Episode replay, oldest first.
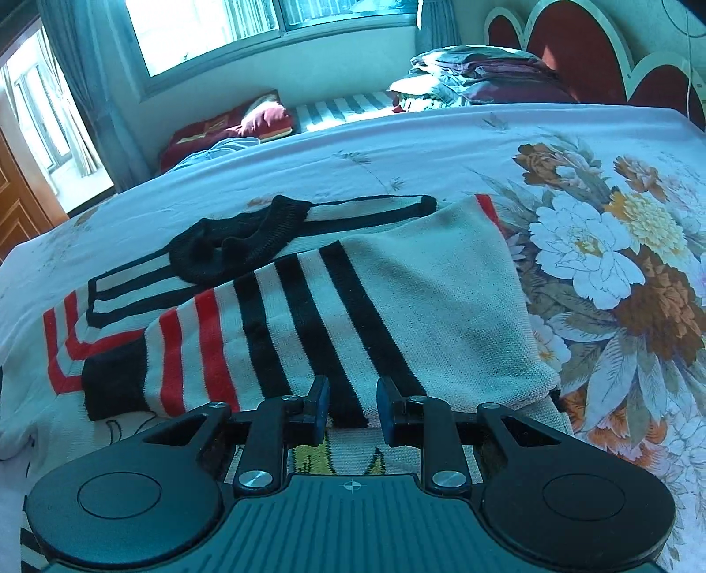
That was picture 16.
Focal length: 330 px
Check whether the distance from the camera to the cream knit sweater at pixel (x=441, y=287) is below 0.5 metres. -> yes
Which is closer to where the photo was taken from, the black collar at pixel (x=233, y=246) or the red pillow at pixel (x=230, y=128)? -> black collar
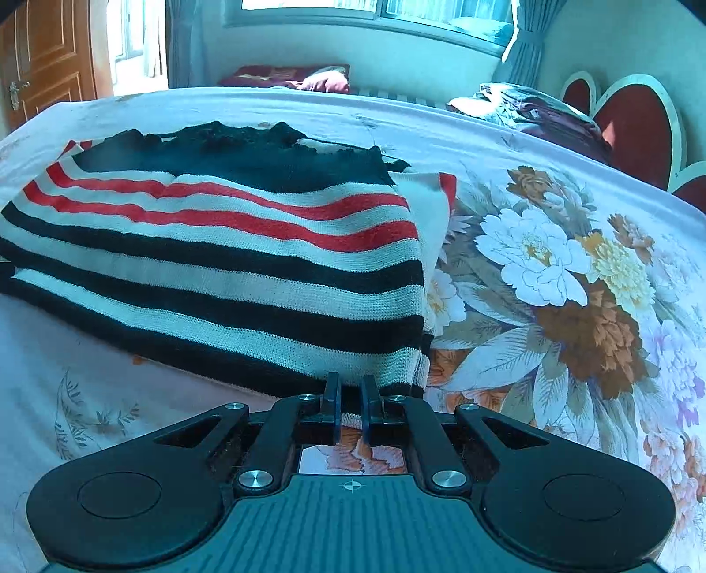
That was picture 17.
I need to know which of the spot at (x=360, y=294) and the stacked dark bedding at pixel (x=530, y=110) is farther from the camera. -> stacked dark bedding at pixel (x=530, y=110)
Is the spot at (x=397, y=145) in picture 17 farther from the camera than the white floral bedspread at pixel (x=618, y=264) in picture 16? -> yes
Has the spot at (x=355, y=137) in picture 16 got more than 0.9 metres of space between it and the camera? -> no
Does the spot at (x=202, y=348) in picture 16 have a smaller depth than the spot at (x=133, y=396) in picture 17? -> no
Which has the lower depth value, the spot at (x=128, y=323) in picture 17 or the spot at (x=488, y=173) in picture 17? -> spot at (x=128, y=323) in picture 17
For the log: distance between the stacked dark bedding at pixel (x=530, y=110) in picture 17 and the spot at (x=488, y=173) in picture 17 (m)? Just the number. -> 0.765
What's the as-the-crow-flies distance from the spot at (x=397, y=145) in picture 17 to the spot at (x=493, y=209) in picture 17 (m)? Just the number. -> 0.150
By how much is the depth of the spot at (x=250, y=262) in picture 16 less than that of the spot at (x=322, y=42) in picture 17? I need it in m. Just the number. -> 1.099
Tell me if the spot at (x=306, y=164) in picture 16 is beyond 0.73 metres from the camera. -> no
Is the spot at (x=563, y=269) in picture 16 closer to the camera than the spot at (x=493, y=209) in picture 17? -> yes
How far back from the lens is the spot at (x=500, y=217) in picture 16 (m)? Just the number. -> 0.285
